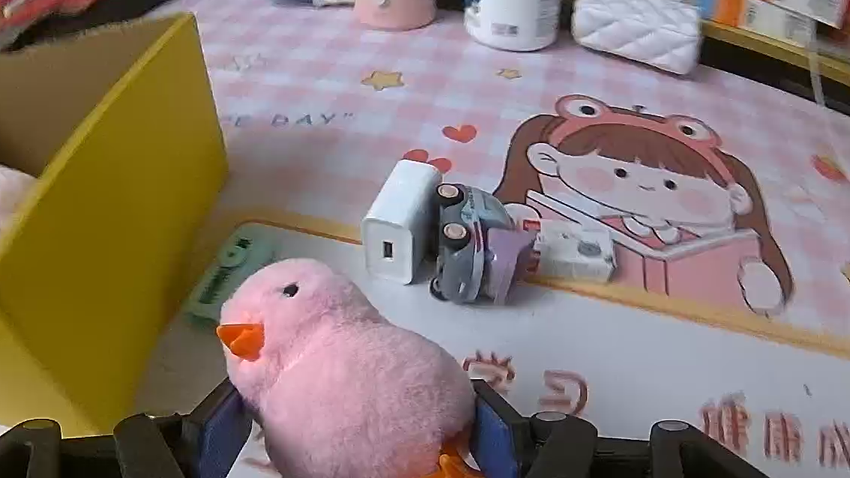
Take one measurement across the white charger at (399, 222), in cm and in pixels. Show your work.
True span ≈ 6.9 cm
Edge pixels: (395, 282), (404, 159)
Apparent span = √((404 − 395)² + (282 − 159)²) = 123 px
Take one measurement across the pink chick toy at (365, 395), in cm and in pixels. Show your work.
True span ≈ 4.6 cm
Edge pixels: (264, 432), (456, 362)
Apparent span = √((456 − 264)² + (432 − 362)²) = 204 px
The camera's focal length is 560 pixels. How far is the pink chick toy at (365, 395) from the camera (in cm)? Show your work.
Distance = focal length × true span ÷ apparent span = 560 × 4.6 ÷ 204 = 12.6 cm
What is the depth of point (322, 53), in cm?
51.9
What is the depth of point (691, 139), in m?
0.391
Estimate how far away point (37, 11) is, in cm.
58.6
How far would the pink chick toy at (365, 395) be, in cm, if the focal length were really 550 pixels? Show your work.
Distance = focal length × true span ÷ apparent span = 550 × 4.6 ÷ 204 = 12.4 cm
